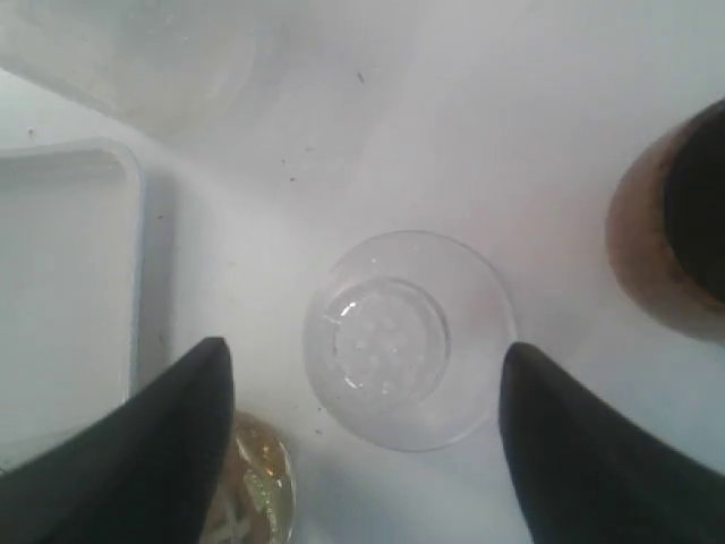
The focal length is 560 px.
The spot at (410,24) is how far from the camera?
Depth: 26.0 centimeters.

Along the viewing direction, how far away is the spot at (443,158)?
Its depth is about 24.8 centimeters.

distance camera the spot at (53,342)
Roughly 29.9 centimeters from the viewpoint.

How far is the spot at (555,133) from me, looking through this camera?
The depth is 23.5 centimeters.

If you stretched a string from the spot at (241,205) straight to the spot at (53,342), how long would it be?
About 12.8 centimeters apart.

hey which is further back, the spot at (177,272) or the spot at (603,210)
The spot at (177,272) is deeper.

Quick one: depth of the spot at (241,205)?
Roughly 27.6 centimeters.

